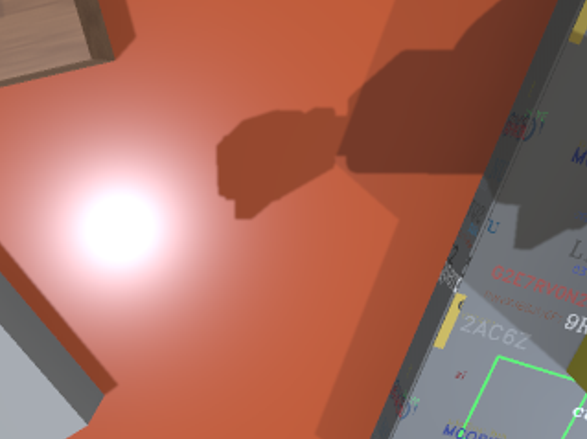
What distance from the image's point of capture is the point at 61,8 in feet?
0.64

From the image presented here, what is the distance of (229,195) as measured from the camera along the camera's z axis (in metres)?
0.24

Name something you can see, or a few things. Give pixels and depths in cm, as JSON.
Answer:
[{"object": "book", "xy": [571, 195], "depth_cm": 21.8}]

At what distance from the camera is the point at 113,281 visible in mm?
246

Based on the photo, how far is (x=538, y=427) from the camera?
239mm

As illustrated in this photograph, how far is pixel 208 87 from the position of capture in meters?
0.23

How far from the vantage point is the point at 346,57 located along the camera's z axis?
0.23 m

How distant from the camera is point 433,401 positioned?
0.24 m

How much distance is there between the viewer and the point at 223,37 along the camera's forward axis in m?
0.23
